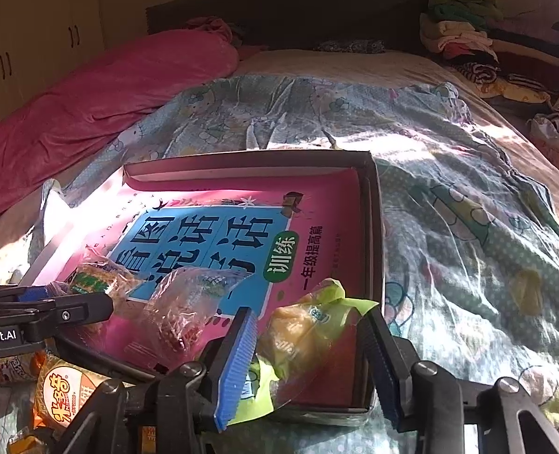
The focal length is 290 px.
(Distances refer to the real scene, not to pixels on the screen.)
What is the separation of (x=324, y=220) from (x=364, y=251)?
0.049 meters

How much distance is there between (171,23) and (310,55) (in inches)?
54.27

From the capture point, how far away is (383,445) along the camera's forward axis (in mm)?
103

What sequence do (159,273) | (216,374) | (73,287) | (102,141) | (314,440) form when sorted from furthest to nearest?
(102,141) > (159,273) > (73,287) > (314,440) > (216,374)

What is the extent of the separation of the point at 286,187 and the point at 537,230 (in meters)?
0.244

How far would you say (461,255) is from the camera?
0.180 metres

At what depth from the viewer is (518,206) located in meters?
0.215

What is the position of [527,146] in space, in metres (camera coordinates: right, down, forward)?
(0.421, -0.148, 0.342)

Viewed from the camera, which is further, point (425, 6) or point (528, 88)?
point (425, 6)

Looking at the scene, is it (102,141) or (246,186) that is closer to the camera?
(246,186)

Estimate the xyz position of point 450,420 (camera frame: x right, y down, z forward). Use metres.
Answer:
(0.039, 0.046, 0.047)

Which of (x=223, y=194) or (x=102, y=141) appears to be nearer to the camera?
(x=223, y=194)

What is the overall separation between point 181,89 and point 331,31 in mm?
1291

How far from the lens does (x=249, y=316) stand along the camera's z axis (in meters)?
0.112

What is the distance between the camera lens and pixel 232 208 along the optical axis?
10.29 inches

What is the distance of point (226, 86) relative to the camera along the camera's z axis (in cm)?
57.8

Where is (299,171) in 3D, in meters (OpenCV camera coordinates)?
(0.019, -0.056, 0.283)

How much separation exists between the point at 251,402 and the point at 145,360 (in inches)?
3.38

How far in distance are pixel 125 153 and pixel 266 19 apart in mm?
1739

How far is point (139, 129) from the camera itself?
0.520 meters

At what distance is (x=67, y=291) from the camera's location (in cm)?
16.0

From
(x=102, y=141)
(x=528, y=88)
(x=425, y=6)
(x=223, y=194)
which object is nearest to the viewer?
(x=223, y=194)

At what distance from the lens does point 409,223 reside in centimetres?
21.6
